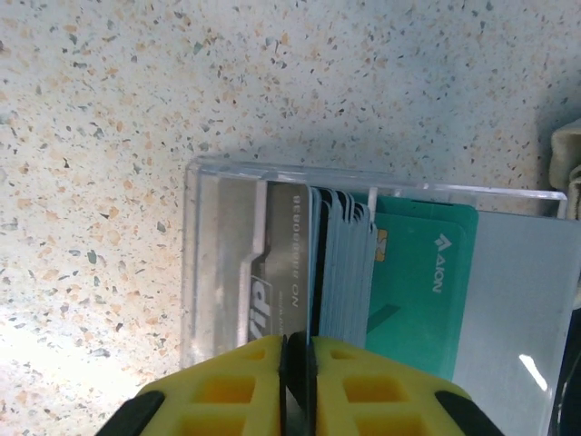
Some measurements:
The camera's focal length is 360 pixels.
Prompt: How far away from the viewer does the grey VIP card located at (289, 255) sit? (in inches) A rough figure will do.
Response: ~3 inches

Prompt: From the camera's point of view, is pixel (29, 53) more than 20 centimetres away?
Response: nope

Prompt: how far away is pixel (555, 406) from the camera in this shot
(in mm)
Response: ~205 millimetres

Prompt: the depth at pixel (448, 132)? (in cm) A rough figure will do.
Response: ~17 centimetres

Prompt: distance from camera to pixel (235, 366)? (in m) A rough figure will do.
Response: ~0.07 metres

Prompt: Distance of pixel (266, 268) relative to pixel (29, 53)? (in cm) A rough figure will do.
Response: ~11 centimetres

